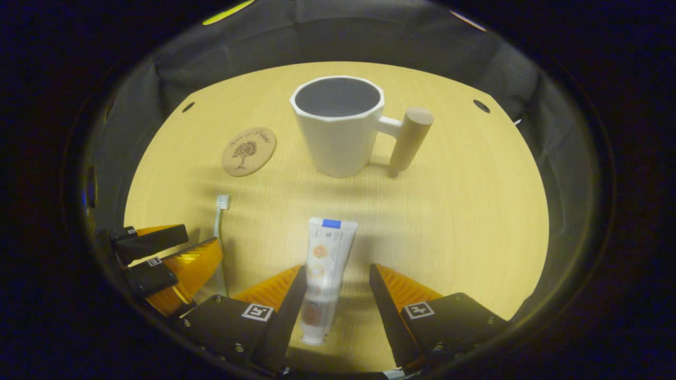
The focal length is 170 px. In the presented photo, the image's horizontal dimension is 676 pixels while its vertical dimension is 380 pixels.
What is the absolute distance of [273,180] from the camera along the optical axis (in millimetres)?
189

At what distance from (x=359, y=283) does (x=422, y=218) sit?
10.4 cm

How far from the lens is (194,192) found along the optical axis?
0.597 feet

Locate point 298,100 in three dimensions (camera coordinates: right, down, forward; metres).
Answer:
(-0.034, -0.090, 0.120)

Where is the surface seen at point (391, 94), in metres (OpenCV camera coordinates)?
(0.101, -0.219, 0.263)

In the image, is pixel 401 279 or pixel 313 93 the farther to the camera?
pixel 313 93

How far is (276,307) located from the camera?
0.07 m

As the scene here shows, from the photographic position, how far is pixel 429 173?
0.640 ft

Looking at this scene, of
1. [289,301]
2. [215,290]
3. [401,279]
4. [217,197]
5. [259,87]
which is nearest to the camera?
[289,301]

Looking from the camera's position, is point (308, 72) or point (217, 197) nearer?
point (217, 197)

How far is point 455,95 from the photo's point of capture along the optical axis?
0.29m

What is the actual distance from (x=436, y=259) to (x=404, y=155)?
13.3cm

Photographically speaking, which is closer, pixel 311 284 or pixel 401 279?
pixel 401 279

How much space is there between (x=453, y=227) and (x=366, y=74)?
0.40 metres

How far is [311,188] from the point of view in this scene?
0.19 meters

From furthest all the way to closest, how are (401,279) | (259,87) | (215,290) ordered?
(259,87), (215,290), (401,279)

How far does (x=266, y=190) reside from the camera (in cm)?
18.4

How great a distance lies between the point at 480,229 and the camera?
0.17 metres

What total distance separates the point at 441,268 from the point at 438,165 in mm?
151

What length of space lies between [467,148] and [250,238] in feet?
1.14

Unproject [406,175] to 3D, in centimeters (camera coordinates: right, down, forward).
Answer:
(8.2, -2.6, 19.3)

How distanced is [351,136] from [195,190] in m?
0.23

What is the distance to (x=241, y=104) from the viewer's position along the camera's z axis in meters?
0.25
